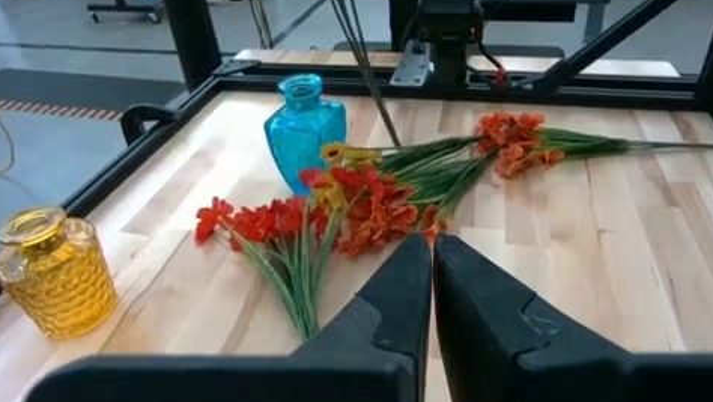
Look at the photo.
If something were placed exactly halfway between the yellow vase at column 48, row 267 and the blue vase at column 307, row 125, would it appear to the right of the yellow vase at column 48, row 267?

yes

Which image half, right or left, should the arm drop a lid in so it is on the other side from the yellow vase at column 48, row 267?

right

Counting everything to the gripper's left as seen by the camera, is the blue vase at column 307, row 125 one of the things counted?

yes

